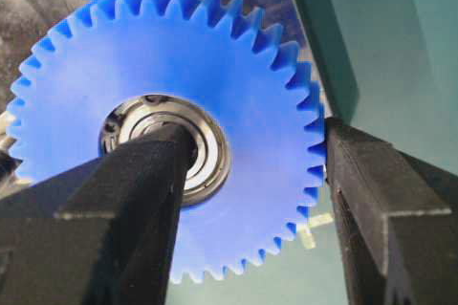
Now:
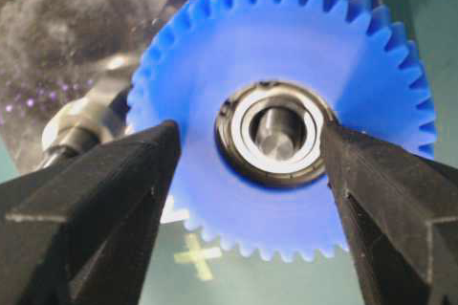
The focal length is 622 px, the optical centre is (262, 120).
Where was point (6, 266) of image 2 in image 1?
on the gripper
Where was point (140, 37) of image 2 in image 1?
hidden
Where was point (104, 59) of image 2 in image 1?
hidden
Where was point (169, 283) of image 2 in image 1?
hidden
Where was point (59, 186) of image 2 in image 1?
on the gripper
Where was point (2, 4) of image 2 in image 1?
out of view
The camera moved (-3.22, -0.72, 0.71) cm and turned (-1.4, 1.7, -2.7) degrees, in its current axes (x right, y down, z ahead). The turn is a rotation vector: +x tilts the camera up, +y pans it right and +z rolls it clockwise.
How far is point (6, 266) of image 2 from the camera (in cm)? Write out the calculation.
Match in image 1: it moves with the camera, so can't triangulate
Depth ≈ 7.8 cm
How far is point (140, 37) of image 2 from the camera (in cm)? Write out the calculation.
Match in image 1: hidden, so can't triangulate
Depth ≈ 21.5 cm
